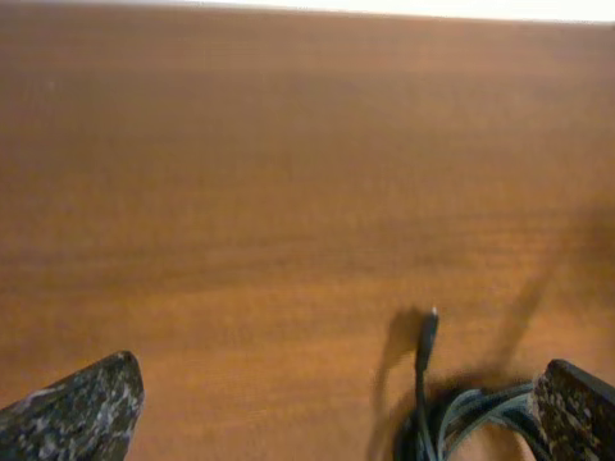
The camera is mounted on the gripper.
Pick the nearer of the spot at pixel column 291, row 274 and the spot at pixel column 180, row 414.

Should be the spot at pixel column 180, row 414.

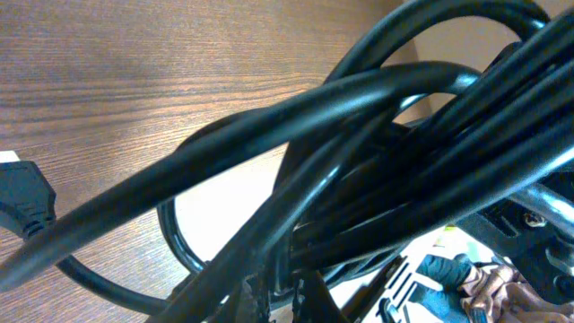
Pick the nearer of the spot at pixel column 59, row 123 and the spot at pixel column 138, row 97.

Should be the spot at pixel column 59, row 123.

